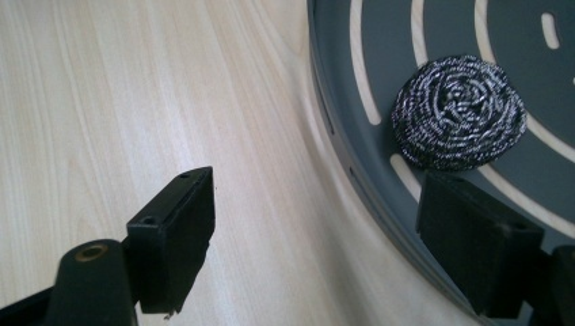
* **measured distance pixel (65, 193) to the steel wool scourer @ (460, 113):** 9.4 in
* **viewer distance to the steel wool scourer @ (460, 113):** 5.5 in
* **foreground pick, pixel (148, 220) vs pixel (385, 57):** pixel (148, 220)
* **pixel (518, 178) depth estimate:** 6.7 in
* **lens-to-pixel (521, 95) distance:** 7.0 in
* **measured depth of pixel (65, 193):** 7.5 in
